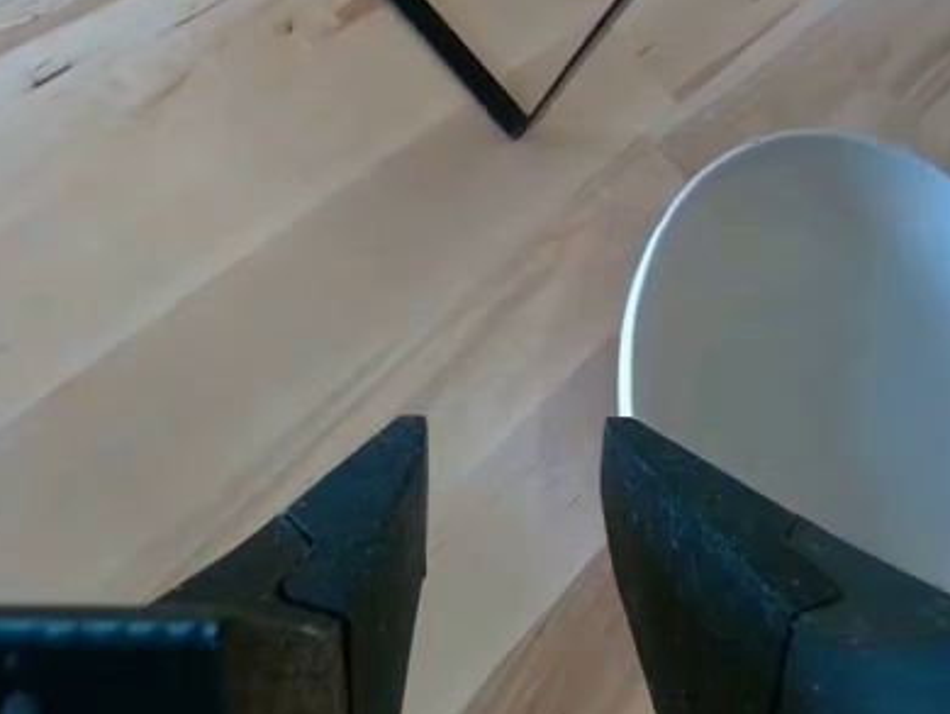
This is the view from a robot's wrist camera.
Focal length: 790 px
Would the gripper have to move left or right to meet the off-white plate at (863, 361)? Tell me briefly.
Easy: right.

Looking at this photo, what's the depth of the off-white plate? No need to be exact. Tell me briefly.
Close to 29 centimeters.

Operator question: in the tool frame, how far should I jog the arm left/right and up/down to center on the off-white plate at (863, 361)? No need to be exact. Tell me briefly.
It's 14 centimeters to the right and 6 centimeters down.

